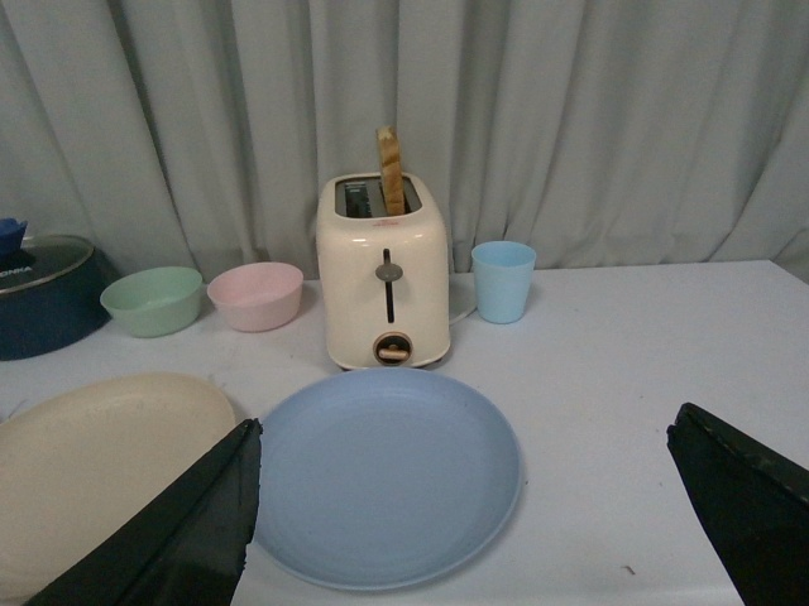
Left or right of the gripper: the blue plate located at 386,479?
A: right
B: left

B

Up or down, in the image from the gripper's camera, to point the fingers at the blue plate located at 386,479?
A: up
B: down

B

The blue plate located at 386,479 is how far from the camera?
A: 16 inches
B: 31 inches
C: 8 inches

A

